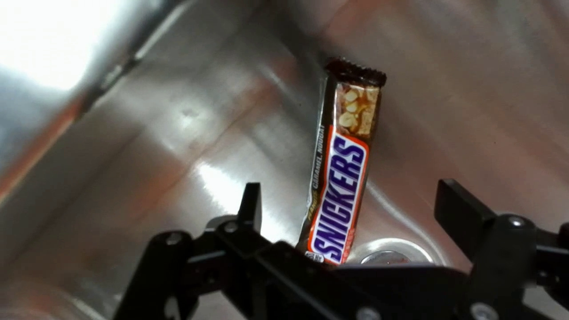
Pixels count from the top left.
closest to cam between the spot at (153, 277) and the spot at (335, 41)?
(a) the spot at (335, 41)
(b) the spot at (153, 277)
=> (b) the spot at (153, 277)
At what distance from the camera does the spot at (448, 261) appear?
(a) 5 in
(b) 14 in
(c) 3 in
(d) 9 in
=> (d) 9 in
Report the depth value at the spot at (155, 159).
(a) 8 in
(b) 16 in
=> (a) 8 in
Determine whether the spot at (498, 158) is located at a distance greater than 19 in from the camera.
(a) Yes
(b) No
=> (b) No
Camera-to-spot at (208, 162) range?
(a) 8 in
(b) 5 in
=> (a) 8 in
the spot at (374, 161) further than 5 in from cam
(a) No
(b) Yes
=> (b) Yes
